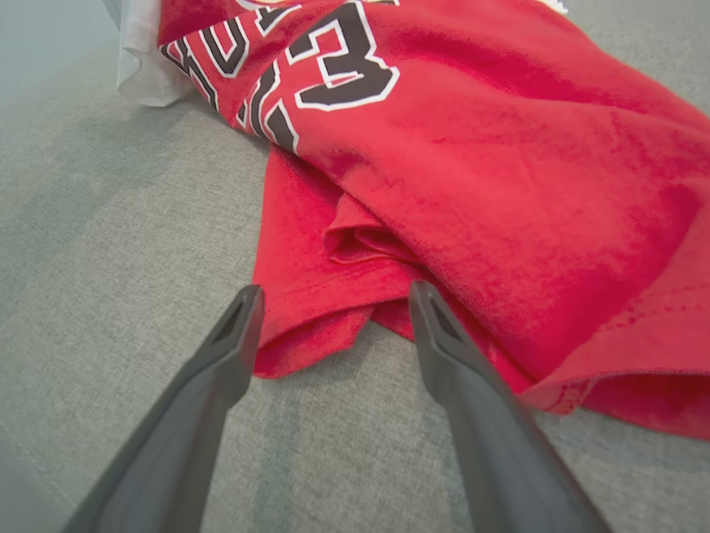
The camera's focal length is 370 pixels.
Compute the depth of the spot at (49, 508) in camera coordinates. In centimetres, please. Answer in JSON.
=> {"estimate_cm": 13.7}
Compute the depth of the spot at (428, 446) in camera coordinates. In centimetres, please. Answer in JSON.
=> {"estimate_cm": 11.4}
Compute the depth of the spot at (198, 44) in camera coordinates. In centimetres, please. Answer in JSON.
=> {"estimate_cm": 18.4}
Compute the depth of the spot at (353, 377) in camera coordinates. In centimetres, please. Answer in JSON.
=> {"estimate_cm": 13.1}
Compute the depth of the spot at (4, 369) in camera coordinates. In centimetres, please. Answer in JSON.
=> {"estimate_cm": 15.6}
